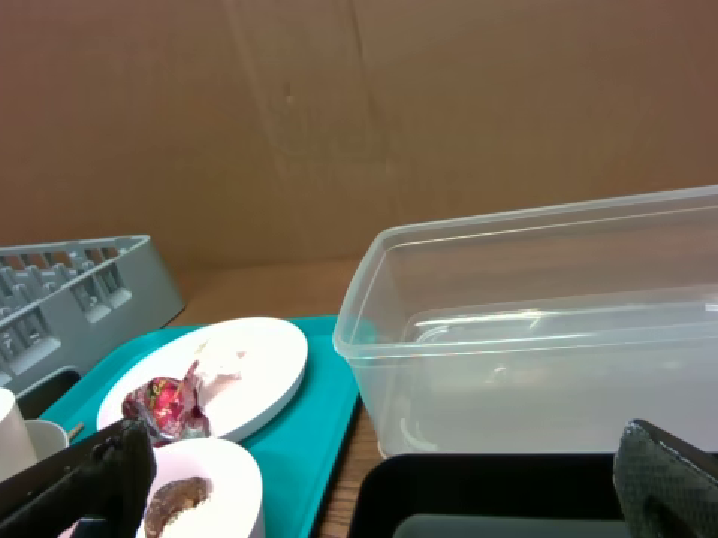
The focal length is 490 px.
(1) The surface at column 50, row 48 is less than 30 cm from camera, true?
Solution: no
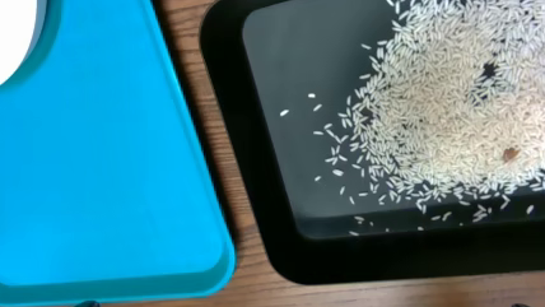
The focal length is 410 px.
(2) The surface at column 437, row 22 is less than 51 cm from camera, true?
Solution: yes
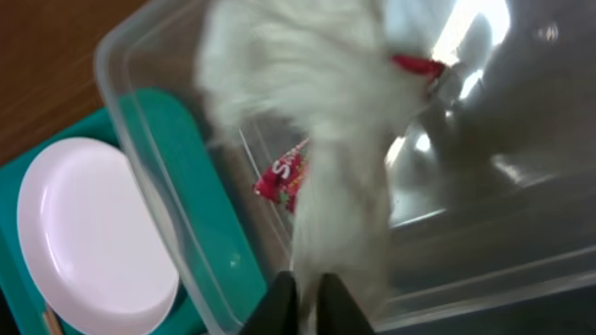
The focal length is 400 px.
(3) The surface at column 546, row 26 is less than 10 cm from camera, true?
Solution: no
